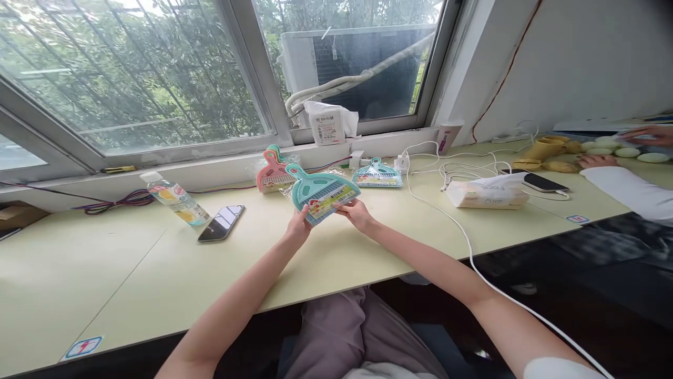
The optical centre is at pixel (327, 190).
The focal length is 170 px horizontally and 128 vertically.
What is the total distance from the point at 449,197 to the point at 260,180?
2.019 ft

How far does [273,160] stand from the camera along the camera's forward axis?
0.56 meters

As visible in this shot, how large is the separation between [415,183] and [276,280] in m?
0.56

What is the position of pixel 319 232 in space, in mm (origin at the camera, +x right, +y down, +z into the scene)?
(-19, 130, 387)

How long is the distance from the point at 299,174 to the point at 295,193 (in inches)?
2.84

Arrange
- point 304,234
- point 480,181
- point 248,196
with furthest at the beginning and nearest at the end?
point 248,196 > point 480,181 > point 304,234

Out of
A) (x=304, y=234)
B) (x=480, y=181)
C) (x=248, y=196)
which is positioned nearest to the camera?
(x=304, y=234)

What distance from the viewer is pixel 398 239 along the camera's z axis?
34.5 centimetres

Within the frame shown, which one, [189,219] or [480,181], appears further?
[189,219]

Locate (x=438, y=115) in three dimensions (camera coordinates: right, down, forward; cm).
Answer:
(51.4, -45.5, 76.9)

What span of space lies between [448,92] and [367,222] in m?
0.82

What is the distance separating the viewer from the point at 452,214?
0.45 metres

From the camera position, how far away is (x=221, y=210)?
1.878 ft

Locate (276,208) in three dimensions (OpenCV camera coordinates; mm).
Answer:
(-186, 85, 607)

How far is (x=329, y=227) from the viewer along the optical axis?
1.310ft

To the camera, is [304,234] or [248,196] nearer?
[304,234]

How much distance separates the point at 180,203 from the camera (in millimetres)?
444

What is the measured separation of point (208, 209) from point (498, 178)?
2.830ft

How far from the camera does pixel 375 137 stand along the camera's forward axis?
73.5 cm

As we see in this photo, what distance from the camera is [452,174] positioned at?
24.73 inches

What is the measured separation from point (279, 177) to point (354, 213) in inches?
13.82

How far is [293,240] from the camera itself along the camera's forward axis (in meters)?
0.34

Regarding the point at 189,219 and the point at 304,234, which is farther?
the point at 189,219
